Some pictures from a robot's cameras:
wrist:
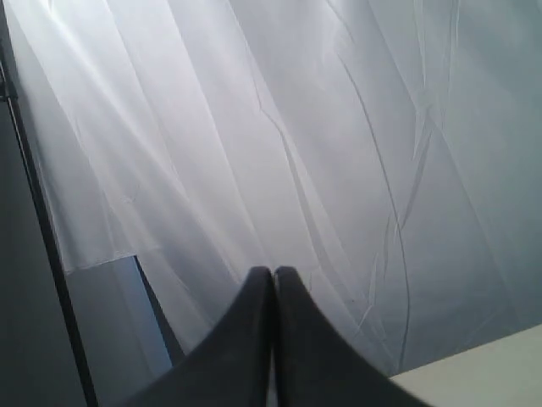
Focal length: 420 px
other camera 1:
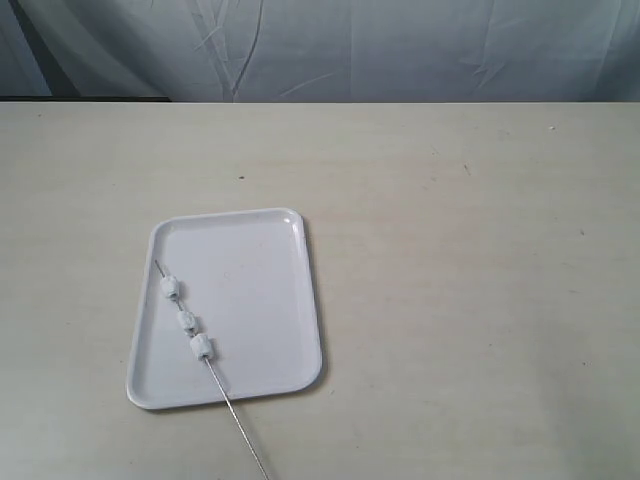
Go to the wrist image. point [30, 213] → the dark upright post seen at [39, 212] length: 11.4cm
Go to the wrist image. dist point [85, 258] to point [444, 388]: 67.4cm
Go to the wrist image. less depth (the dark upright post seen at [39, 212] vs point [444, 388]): point [444, 388]
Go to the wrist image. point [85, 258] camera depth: 83.9cm
